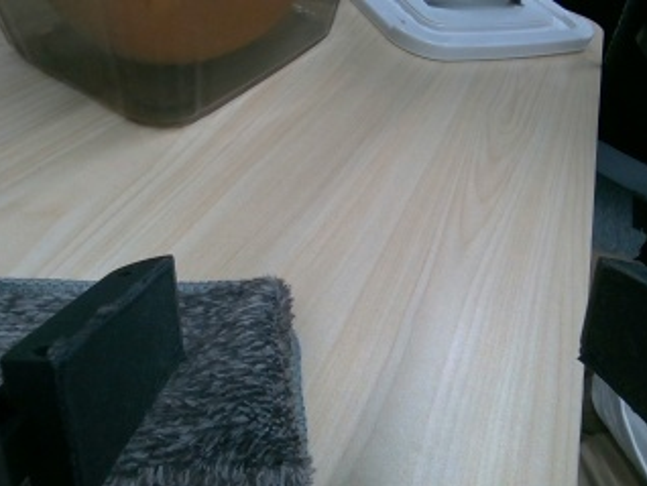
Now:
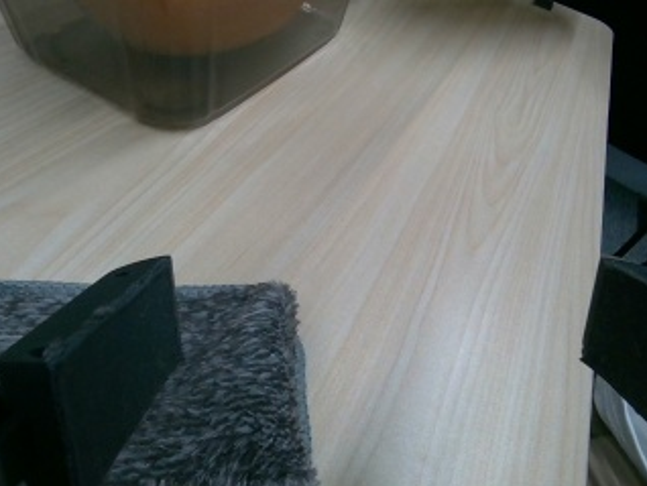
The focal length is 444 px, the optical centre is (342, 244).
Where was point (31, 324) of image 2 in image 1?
[30, 320]
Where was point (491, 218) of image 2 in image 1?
[483, 214]
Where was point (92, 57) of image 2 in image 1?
[87, 59]
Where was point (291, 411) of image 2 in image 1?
[287, 401]
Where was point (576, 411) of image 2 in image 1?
[568, 401]
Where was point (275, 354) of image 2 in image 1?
[270, 346]
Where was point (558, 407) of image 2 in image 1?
[550, 397]
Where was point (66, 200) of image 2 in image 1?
[62, 199]
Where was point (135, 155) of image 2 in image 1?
[131, 155]
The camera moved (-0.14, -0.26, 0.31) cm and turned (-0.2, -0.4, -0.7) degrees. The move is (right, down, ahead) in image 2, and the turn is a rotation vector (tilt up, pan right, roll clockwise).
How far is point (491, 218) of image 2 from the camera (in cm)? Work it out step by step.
In image 1: (483, 214)
Lens distortion: small
Without the rotation = (483, 214) rotated by (0.2, 0.4, 0.7) degrees = (487, 214)
Shift in x = 487 − 491 = -4 px, too small to triangulate
Estimated depth ≈ 24.7 cm
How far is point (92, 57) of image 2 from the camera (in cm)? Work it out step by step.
In image 1: (87, 59)
Lens distortion: small
Without the rotation = (87, 59) rotated by (0.2, 0.4, 0.7) degrees = (93, 55)
Shift in y = 55 − 57 = -2 px, too small to triangulate
Estimated depth ≈ 21.8 cm
